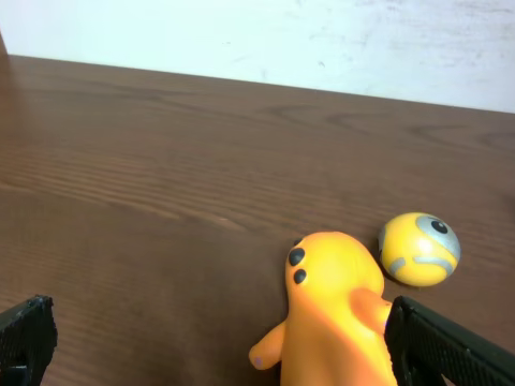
If the camera image is displayed rotated a half-turn, which side, right or left, would the yellow ball at pixel (420,246) be on relative to the orange toy at pixel (326,342)?
(1) right (2) left
(2) left
If the arm carries something sideways from the yellow ball at pixel (420,246) to the orange toy at pixel (326,342), which direction does it move across the picture, left or right?
(1) left (2) right
(1) left
Trimming the image from the top edge downward, which of the yellow ball at pixel (420,246) or the orange toy at pixel (326,342) stays visible longer?
(1) the yellow ball (2) the orange toy
(2) the orange toy
